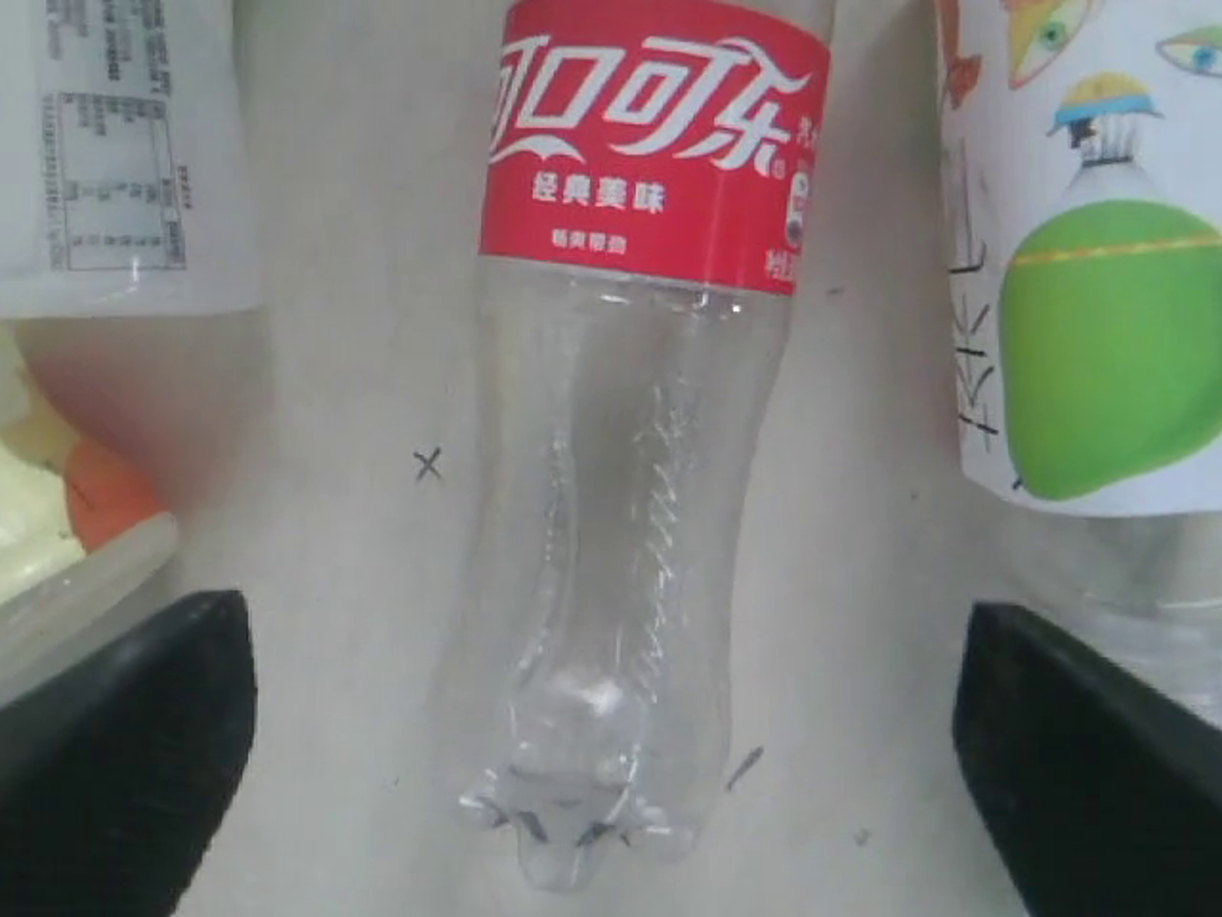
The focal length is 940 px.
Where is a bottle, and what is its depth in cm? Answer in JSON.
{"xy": [655, 125], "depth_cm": 15.5}
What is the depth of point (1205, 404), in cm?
14.6
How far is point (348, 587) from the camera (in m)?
0.23
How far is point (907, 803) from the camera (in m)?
0.23
